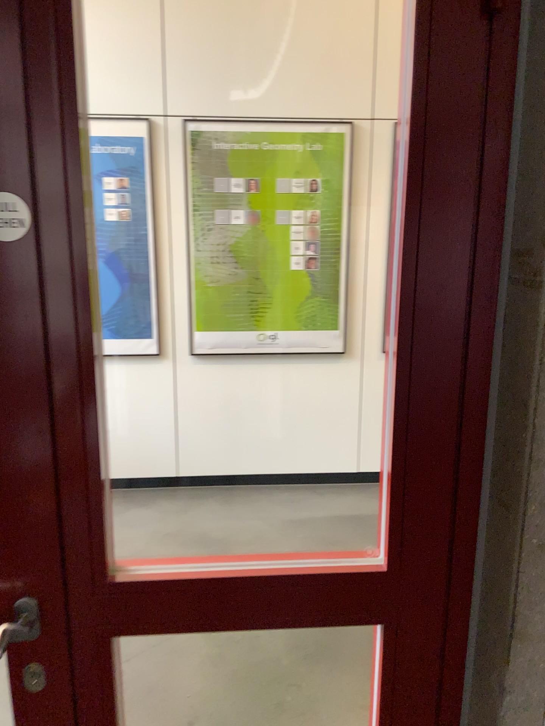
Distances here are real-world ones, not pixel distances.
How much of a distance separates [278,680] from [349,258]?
2.24 metres

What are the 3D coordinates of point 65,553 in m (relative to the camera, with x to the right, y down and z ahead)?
(-0.29, 0.28, 0.86)

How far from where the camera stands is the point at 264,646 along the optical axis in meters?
2.29

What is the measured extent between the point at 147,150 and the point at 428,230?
2.78 metres

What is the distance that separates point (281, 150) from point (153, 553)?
220cm

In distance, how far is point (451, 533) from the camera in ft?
2.94

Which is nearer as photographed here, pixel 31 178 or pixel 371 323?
pixel 31 178

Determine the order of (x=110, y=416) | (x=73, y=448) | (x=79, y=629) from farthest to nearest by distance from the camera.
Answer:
(x=110, y=416) > (x=79, y=629) > (x=73, y=448)

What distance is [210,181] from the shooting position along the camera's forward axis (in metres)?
3.36

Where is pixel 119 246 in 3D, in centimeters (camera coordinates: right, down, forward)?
(-87, -62, 347)

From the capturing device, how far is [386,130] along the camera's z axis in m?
3.34

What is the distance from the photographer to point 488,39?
0.75m

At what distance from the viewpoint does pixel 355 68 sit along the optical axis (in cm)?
327

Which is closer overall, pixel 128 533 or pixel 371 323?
pixel 128 533

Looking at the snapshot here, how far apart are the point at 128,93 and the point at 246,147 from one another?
70 centimetres

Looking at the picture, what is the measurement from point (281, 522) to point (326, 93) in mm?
2346

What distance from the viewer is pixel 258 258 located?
3.44 m

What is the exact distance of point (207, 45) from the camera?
126 inches

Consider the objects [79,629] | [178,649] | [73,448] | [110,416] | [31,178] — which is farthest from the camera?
[110,416]

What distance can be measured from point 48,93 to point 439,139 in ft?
1.59

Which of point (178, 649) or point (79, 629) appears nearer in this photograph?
point (79, 629)

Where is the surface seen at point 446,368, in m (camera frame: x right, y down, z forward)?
(0.24, 0.02, 0.84)

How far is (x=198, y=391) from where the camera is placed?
340 centimetres
